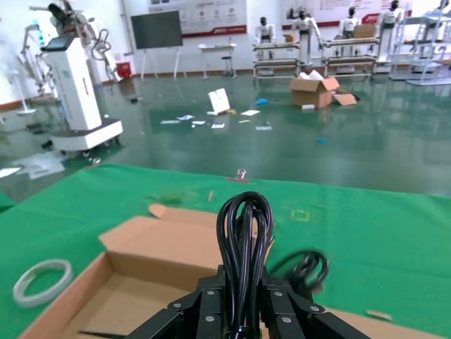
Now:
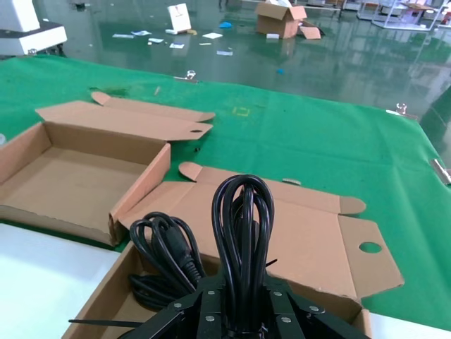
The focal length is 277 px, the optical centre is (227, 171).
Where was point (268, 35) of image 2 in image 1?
[303, 106]
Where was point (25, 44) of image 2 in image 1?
[89, 140]
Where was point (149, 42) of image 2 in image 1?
[193, 125]
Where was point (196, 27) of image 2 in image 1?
[233, 105]
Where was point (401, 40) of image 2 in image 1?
[442, 95]
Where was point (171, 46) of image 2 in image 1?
[213, 126]
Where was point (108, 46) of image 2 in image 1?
[156, 131]
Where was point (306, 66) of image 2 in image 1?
[346, 131]
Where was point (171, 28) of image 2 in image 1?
[212, 110]
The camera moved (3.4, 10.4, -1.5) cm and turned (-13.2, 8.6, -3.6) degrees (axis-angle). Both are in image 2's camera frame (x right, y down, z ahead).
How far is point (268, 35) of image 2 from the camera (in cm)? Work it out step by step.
Same point in image 1: (303, 106)
Lens distortion: small
Corrected for the turn = (303, 106) rotated by (13.2, -8.6, 3.6) degrees = (270, 41)
Parallax in y = 41 − 35 = 6 px, too small to triangulate
Estimated depth ≈ 421.1 cm
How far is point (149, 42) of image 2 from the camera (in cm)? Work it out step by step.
Same point in image 1: (193, 125)
Lens distortion: small
Corrected for the turn = (193, 125) rotated by (13.2, -8.6, 3.6) degrees = (151, 49)
Parallax in y = 49 − 42 = 7 px, too small to triangulate
Estimated depth ≈ 367.5 cm
